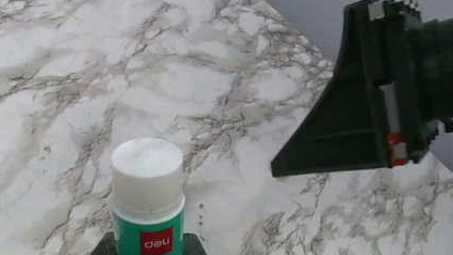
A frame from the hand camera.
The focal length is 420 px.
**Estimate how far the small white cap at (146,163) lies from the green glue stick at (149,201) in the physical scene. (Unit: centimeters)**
0.9

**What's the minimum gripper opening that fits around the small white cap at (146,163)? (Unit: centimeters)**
1.7

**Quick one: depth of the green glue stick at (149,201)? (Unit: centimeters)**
10.1

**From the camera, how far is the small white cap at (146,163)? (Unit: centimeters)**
9.8

